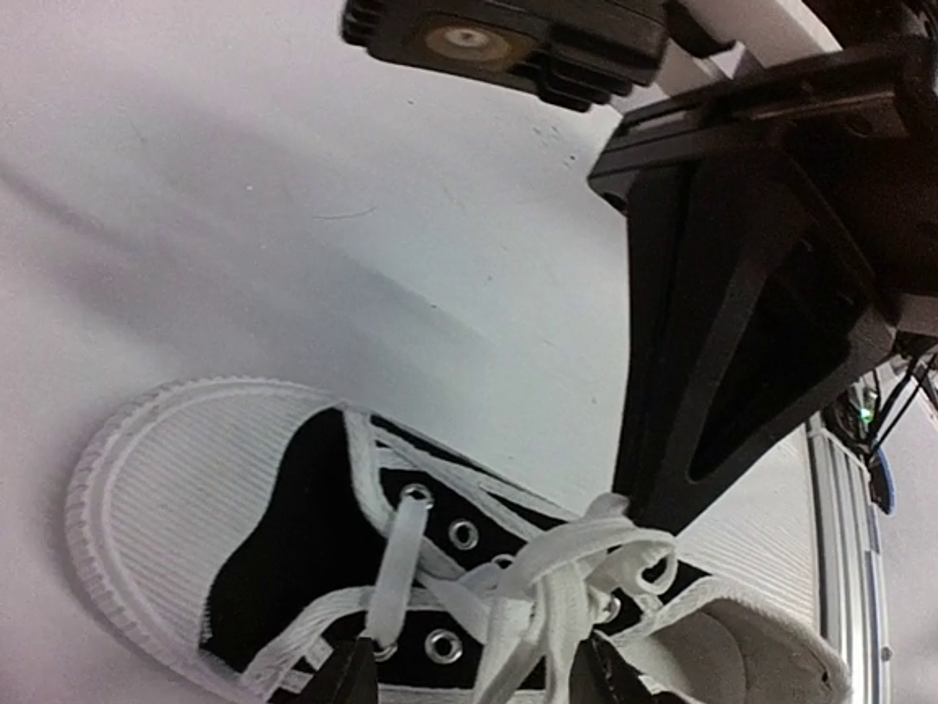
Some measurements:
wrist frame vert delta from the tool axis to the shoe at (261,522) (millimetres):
up 3
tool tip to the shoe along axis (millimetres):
34
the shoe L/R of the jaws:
left
